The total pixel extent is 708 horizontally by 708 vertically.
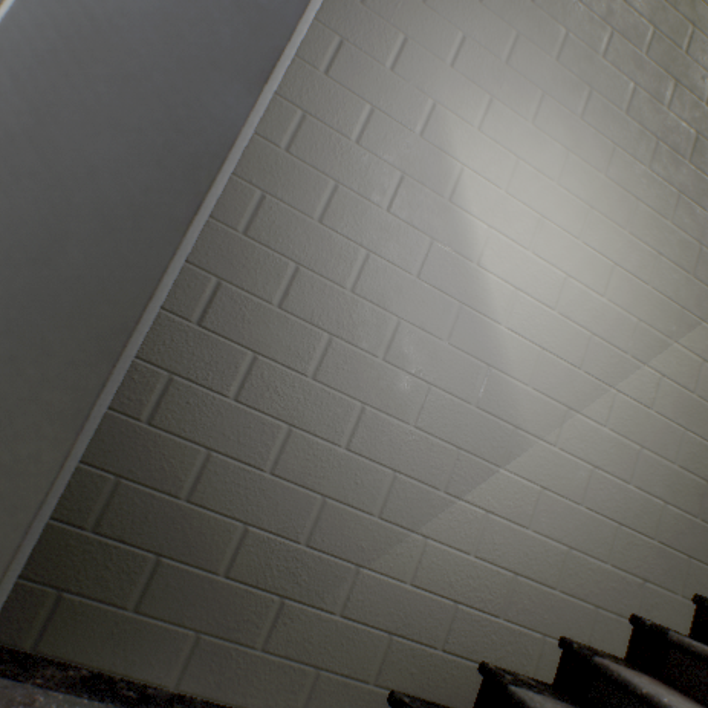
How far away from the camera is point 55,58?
74cm

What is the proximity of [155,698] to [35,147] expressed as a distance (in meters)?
1.40

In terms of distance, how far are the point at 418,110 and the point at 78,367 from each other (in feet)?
5.39

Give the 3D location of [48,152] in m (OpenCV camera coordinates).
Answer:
(-0.43, -0.28, 0.71)

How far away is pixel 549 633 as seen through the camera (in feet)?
5.87

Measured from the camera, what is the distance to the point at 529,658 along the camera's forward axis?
1752mm

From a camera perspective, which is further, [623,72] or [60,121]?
[623,72]

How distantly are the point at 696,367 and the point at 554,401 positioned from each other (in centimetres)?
79

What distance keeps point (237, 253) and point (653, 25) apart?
88.3 inches

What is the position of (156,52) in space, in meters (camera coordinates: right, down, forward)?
(-0.30, -0.45, 0.76)

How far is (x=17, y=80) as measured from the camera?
722 millimetres

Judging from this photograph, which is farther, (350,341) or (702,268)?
(702,268)

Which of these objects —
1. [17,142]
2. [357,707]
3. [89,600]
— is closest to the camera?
[17,142]

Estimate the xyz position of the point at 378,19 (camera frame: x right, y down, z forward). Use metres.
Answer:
(0.09, -1.24, 1.86)

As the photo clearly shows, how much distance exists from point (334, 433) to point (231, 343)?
1.46 feet

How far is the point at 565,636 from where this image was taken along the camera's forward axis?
1.80m

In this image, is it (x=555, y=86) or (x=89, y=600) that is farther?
(x=555, y=86)

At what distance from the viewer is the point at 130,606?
1386 mm

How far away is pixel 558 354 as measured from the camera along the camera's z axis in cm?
194

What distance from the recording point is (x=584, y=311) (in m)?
2.01

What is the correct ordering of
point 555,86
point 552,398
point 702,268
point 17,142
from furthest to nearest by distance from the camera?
point 702,268 > point 555,86 > point 552,398 > point 17,142

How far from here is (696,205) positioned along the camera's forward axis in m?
2.27

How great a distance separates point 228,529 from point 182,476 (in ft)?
0.71
